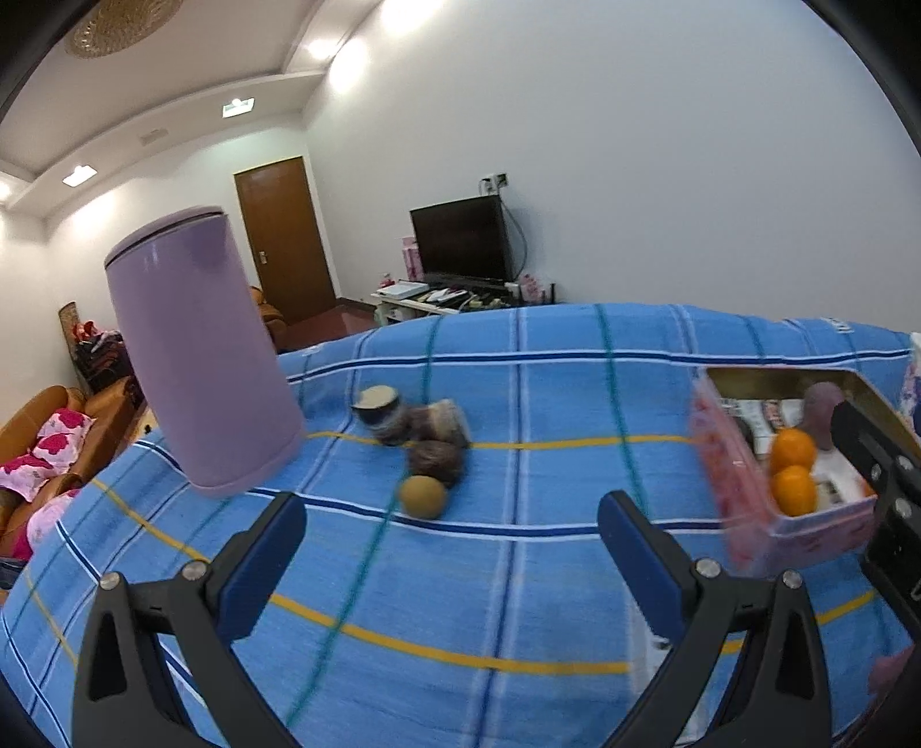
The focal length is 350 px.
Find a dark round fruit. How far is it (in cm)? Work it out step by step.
Location: (436, 462)
Opposite edges: (407, 450), (463, 471)
Size in pixels = sqrt((463 - 407)^2 + (471 - 450)^2) = 60 px
Real size: about 3.9 cm
Depth = focal length * real size / size in pixels = 350 * 3.9 / 60 = 22.8 cm
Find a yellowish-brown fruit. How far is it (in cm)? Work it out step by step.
Location: (423, 496)
Opposite edges: (398, 492), (446, 502)
Size in pixels = sqrt((446 - 398)^2 + (502 - 492)^2) = 49 px
Real size: about 2.9 cm
Depth = focal length * real size / size in pixels = 350 * 2.9 / 49 = 20.7 cm
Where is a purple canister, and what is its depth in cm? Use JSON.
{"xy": [201, 351], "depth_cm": 21.3}
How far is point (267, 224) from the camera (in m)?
3.42
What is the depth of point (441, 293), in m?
1.96
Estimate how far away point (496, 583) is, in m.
0.16
